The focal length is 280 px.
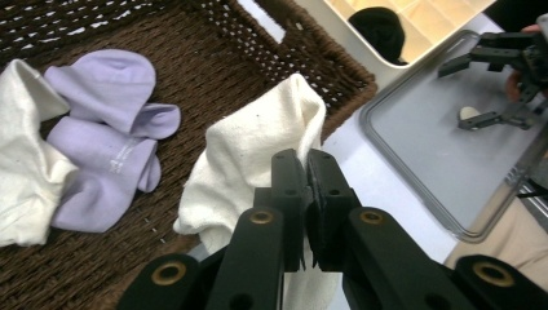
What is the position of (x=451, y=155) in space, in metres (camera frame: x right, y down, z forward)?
(0.226, 0.002, 0.352)

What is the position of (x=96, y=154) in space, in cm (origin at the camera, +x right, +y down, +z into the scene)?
(-15.4, 0.0, 24.2)

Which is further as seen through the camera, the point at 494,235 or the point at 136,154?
the point at 494,235

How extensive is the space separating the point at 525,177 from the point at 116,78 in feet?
1.67

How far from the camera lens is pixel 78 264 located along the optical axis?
0.23 m

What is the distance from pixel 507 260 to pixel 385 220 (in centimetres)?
48.9

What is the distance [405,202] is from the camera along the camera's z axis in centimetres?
31.5

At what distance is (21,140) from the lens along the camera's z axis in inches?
8.35

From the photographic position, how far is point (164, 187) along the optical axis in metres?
0.26

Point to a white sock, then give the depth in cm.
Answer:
[255,155], 12.4 cm

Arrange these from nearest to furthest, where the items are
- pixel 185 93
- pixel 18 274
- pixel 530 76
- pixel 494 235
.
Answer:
pixel 18 274, pixel 185 93, pixel 530 76, pixel 494 235

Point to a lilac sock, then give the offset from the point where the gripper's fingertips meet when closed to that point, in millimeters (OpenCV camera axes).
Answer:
[110,142], offset (-155, -17, 135)

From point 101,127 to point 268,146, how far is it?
0.659ft

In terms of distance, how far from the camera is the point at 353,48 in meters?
0.30

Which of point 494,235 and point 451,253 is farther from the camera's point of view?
point 494,235

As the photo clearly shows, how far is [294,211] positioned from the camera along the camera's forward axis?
7.8 cm

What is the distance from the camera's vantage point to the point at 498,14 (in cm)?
49.0

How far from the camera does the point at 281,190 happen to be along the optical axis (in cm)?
8.1

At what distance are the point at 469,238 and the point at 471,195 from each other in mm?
54
